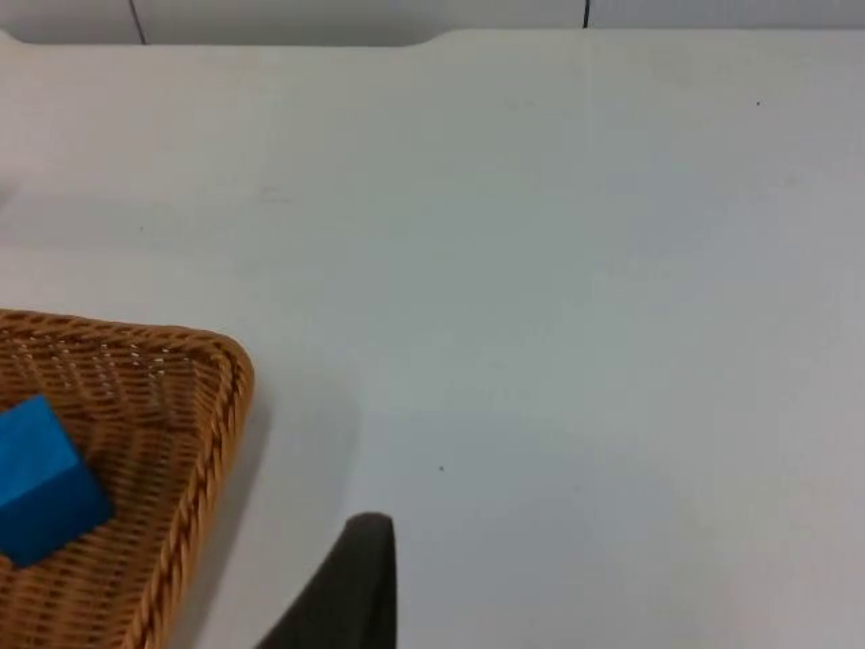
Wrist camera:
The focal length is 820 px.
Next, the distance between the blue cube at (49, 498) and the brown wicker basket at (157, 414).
0.081 m

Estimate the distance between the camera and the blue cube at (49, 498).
0.379 m

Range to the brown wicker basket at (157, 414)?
0.449 m

